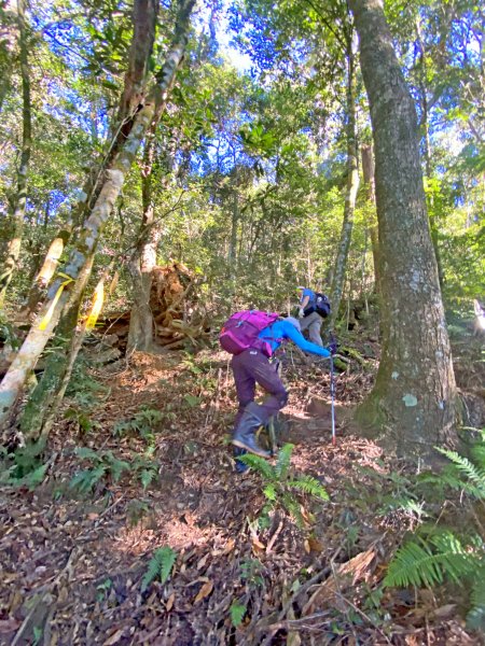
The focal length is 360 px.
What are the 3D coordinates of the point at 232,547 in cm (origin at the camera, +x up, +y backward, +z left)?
(-218, -346, 10)

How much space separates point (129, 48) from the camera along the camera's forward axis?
5.22 metres

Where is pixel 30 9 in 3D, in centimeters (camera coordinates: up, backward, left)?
(721, -818, 486)

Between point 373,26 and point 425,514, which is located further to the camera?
point 373,26

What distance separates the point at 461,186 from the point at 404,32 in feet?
15.4

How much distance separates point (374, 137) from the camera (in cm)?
511

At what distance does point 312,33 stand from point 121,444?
1171 centimetres

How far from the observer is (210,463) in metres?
4.61

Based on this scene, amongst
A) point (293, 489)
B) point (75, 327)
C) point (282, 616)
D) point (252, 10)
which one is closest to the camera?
point (282, 616)

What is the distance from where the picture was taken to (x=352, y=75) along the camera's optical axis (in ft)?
30.8

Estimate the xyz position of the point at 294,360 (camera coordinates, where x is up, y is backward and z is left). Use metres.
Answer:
(-0.77, -7.43, -1.09)

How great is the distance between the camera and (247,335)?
4.73 m

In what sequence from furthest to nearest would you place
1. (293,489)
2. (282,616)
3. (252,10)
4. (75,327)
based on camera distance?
1. (252,10)
2. (75,327)
3. (293,489)
4. (282,616)

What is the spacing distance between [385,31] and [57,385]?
6917 millimetres

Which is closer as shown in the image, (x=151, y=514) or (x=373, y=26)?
(x=151, y=514)

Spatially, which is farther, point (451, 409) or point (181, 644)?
point (451, 409)

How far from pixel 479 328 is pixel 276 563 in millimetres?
7516

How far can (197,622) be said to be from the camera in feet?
9.82

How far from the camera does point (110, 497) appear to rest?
4102mm

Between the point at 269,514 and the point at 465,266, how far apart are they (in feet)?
32.6

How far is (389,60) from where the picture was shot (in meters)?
5.07

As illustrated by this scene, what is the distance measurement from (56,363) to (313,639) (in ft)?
13.4

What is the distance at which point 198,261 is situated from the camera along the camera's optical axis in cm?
1063
